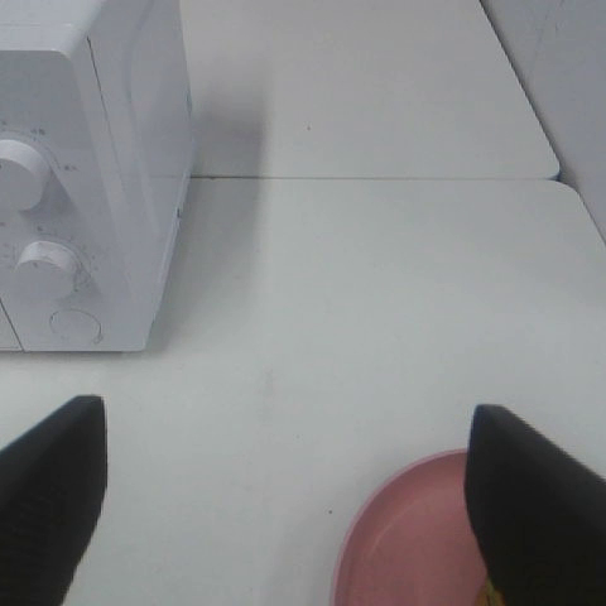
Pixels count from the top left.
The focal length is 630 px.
[INFO] gripper-frame in-plane TCP move to the pink plate at [414, 544]: 7.7 centimeters right / 21.4 centimeters down
[INFO] the microwave at [28, 183] sideways distance from gripper: 13.8 centimeters left
[INFO] the pink plate at [414, 544] forward distance from tips along the gripper's pointing direction: 19.9 centimeters
[INFO] the microwave at [28, 183] forward offset from the fingertips along the gripper's pointing direction: 24.1 centimeters
